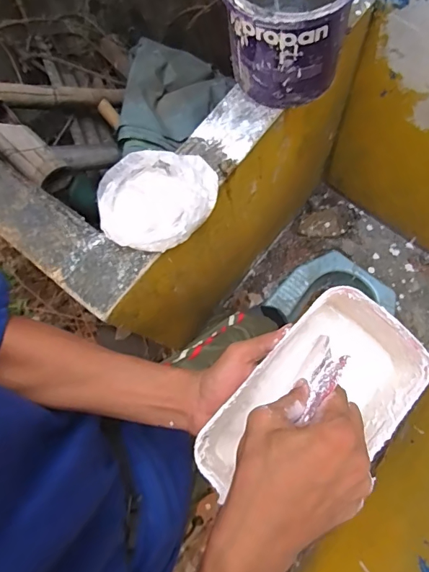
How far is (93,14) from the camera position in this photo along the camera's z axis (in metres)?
1.378

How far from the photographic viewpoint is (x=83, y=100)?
1156 millimetres

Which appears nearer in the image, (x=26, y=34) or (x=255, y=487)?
(x=255, y=487)

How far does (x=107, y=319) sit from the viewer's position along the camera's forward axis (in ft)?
2.128

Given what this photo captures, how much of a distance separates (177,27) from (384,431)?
1.242 meters

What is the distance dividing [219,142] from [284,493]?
56.0 cm

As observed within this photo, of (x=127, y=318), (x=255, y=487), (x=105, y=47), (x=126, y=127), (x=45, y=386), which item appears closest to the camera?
(x=255, y=487)

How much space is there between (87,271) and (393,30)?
69.8 centimetres

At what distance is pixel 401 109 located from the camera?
2.942 feet

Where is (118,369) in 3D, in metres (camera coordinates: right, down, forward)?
(-0.085, 0.076, 0.417)

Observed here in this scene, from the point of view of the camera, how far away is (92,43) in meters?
1.379

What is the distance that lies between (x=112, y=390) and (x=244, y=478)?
18.7 cm

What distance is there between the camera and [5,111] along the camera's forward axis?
89.4 centimetres

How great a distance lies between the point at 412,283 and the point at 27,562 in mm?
1288

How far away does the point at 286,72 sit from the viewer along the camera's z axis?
1.988 ft

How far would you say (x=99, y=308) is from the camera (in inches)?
25.30

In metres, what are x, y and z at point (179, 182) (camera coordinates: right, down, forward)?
(-0.046, -0.155, 0.634)

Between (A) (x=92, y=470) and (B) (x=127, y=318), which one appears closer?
(A) (x=92, y=470)

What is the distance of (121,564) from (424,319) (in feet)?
3.701

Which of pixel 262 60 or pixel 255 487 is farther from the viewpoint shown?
pixel 262 60

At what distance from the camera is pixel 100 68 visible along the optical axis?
4.729 ft

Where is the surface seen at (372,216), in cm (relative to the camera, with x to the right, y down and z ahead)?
(53.8, -23.8, 137.8)

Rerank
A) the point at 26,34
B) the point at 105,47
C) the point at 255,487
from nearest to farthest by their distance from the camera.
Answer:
the point at 255,487 < the point at 26,34 < the point at 105,47
